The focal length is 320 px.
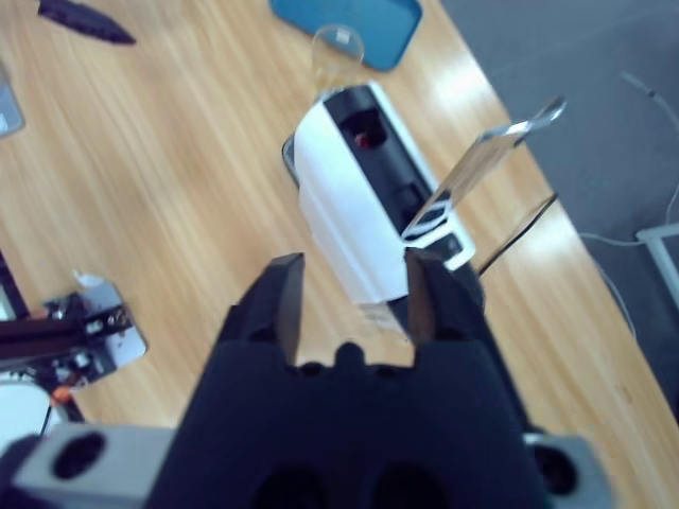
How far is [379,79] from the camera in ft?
1.71

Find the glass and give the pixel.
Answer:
(337, 48)

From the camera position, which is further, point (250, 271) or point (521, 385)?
point (521, 385)

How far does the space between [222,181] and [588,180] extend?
1.68 m

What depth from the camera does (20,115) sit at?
415 mm

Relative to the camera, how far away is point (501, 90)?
1.43 m

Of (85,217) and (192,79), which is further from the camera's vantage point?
(192,79)

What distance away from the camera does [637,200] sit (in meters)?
1.51

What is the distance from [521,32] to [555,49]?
0.20m

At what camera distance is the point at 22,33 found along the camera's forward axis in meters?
0.43

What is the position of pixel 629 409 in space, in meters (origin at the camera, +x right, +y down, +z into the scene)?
(0.491, 0.245, 0.536)

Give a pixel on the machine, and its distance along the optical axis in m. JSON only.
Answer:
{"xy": [355, 203], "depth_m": 0.283}

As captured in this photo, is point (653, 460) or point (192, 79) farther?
point (653, 460)

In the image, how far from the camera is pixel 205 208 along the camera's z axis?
0.45 metres

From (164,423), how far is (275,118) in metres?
0.46

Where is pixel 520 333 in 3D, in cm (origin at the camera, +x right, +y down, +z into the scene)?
(28.1, 10.5, 51.5)

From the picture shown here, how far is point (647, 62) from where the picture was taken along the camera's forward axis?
1.63 metres

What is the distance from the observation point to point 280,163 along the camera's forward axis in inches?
18.74

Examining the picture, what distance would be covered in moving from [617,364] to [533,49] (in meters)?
1.60
